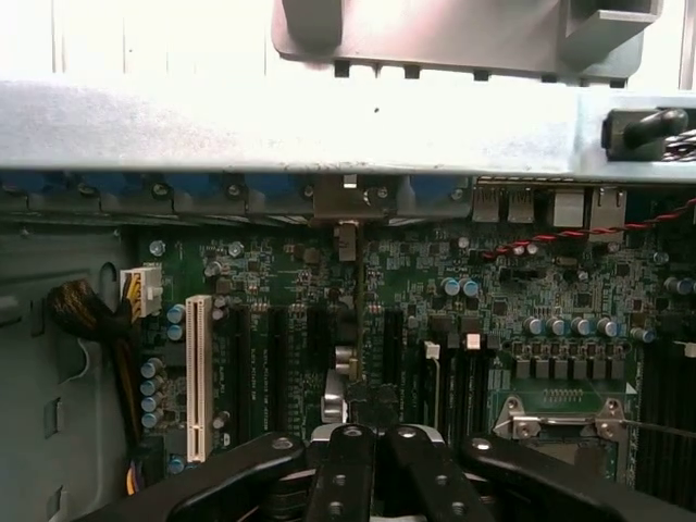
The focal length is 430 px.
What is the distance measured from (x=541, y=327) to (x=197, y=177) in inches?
7.57

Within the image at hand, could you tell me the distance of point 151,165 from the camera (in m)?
0.078

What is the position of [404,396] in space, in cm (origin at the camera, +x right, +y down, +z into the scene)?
(3.1, 7.1, 23.3)

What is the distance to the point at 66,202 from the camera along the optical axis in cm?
11.8

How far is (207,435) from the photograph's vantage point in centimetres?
22.5

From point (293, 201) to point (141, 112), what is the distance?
4.9 cm

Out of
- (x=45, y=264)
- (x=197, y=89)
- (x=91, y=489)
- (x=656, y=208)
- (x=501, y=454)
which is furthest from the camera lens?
(x=656, y=208)

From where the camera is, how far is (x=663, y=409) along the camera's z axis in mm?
236

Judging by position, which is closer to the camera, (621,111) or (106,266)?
(621,111)

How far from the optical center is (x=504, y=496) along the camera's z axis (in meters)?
0.094

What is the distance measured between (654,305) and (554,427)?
8.7 cm

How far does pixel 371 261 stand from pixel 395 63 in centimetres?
11.3

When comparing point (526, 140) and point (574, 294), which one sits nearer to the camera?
point (526, 140)

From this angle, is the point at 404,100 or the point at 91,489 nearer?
the point at 404,100

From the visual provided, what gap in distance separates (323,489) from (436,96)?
0.248ft

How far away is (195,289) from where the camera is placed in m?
0.229

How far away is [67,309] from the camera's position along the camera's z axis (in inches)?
6.29

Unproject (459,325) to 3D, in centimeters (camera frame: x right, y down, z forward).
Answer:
(6.0, 3.2, 22.9)

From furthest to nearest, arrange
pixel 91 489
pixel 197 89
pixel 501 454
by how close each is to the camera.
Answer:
pixel 91 489
pixel 501 454
pixel 197 89

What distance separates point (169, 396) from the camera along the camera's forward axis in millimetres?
232

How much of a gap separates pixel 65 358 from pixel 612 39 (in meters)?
0.303

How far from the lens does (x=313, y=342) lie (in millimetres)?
228

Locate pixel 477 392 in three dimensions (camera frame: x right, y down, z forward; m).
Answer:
(0.071, 0.068, 0.232)
